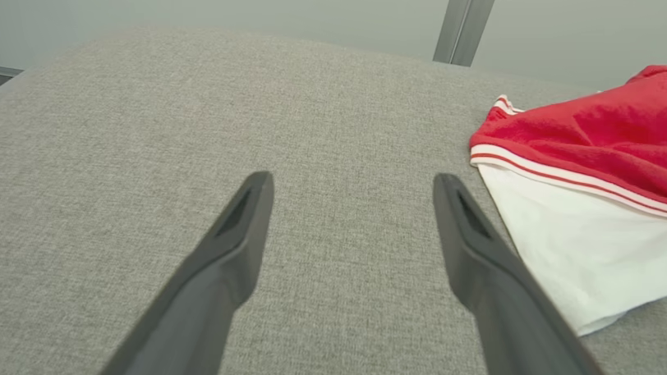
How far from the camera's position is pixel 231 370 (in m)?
0.16

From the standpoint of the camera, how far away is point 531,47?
2.235 feet

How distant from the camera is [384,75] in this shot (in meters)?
0.36

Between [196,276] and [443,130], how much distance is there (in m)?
0.25

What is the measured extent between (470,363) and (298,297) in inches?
3.09

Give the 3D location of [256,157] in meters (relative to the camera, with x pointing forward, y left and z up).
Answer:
(0.249, 0.047, 0.019)

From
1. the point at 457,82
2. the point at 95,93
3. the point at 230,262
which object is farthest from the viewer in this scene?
the point at 457,82

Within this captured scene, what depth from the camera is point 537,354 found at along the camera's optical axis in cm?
6.2

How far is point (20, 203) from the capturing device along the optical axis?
8.25 inches

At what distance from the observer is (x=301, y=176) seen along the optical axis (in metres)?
0.24

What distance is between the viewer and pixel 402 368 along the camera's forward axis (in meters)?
0.17

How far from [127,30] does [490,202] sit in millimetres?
380

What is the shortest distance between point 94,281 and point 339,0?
2.026ft

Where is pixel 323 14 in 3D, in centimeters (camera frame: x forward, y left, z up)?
(68.5, 1.8, 30.4)

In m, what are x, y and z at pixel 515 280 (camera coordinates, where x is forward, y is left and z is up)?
(0.072, -0.033, -0.017)

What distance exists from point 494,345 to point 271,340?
0.388ft

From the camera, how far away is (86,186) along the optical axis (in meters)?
0.22

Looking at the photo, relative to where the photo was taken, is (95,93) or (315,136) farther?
(95,93)

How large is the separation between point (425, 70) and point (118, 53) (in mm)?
282

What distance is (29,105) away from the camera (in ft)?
0.92

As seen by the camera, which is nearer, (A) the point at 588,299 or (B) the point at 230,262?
(B) the point at 230,262

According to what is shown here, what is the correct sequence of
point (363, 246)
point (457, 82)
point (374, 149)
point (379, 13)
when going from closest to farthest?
point (363, 246)
point (374, 149)
point (457, 82)
point (379, 13)

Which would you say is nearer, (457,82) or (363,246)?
(363,246)
